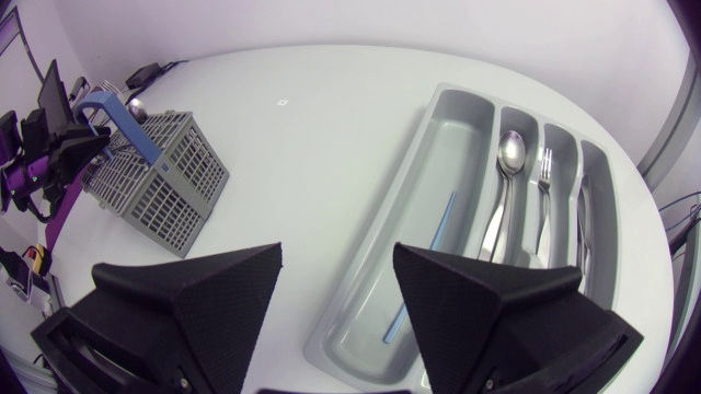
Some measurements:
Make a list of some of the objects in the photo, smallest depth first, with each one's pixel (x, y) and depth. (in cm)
1. blue straw: [401, 315]; 19.8 cm
2. gray cutlery basket: [169, 201]; 23.2 cm
3. metal fork: [544, 181]; 24.1 cm
4. metal spoon: [136, 108]; 24.5 cm
5. metal spoon: [510, 153]; 26.0 cm
6. gray cutlery tray: [454, 148]; 30.5 cm

